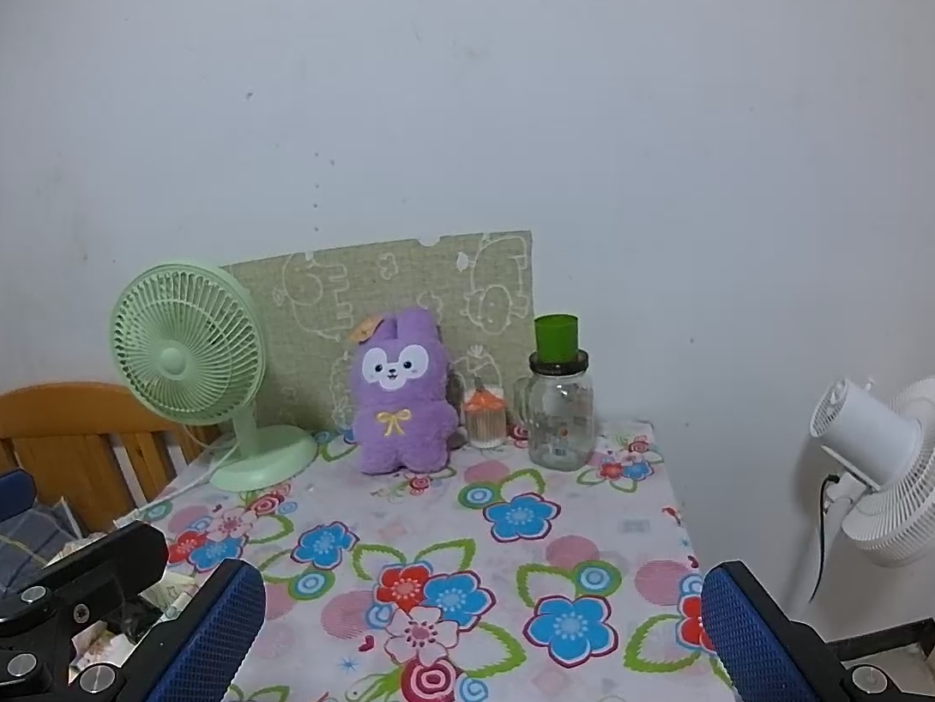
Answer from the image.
If a gripper meant to grasp the rightmost of the green desk fan or the green cap at [554, 332] in the image slipped onto the other one, which did it end up grasping?

The green desk fan.

Suppose someone at the camera is told the green desk fan is rightward of the purple plush toy. Were they told the truth?

No.

If the image were spun half a turn in its own plane, would the purple plush toy lie to the right or left of the green cap at [554, 332]?

Right.

